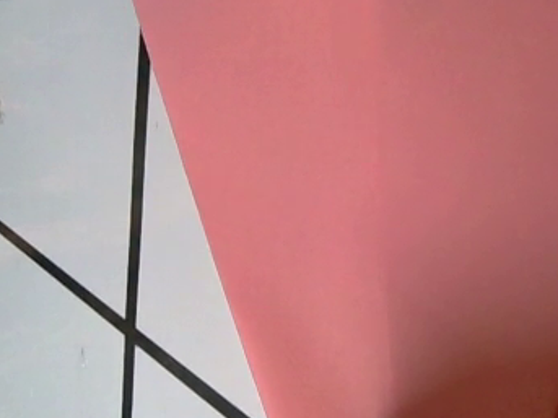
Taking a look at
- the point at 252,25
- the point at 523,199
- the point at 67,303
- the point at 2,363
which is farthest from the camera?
the point at 2,363

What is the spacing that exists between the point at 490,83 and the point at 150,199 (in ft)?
0.246

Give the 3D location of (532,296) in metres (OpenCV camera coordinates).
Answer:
(0.029, 0.010, 0.069)

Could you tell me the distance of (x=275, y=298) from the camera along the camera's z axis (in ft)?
0.335

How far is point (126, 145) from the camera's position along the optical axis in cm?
12.9

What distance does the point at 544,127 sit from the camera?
0.065 meters

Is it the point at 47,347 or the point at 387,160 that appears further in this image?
the point at 47,347

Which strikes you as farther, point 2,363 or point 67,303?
point 2,363

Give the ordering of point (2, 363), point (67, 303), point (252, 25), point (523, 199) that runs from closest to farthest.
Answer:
1. point (523, 199)
2. point (252, 25)
3. point (67, 303)
4. point (2, 363)

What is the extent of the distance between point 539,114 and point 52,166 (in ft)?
0.383

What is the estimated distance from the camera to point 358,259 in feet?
0.287

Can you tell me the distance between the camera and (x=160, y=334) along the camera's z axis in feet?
0.432

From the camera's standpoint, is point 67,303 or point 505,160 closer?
point 505,160

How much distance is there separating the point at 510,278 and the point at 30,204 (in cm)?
12.7

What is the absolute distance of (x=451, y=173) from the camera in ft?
0.244

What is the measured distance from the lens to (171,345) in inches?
5.09

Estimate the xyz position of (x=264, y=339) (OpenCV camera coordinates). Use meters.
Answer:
(-0.002, 0.021, 0.106)

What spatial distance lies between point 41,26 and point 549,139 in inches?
4.58

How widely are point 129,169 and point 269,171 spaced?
0.042 metres

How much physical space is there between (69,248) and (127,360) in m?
0.030

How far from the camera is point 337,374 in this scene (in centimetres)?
9.4

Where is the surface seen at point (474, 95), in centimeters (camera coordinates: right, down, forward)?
(2.2, -1.3, 7.1)

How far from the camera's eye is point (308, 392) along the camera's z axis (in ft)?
0.326
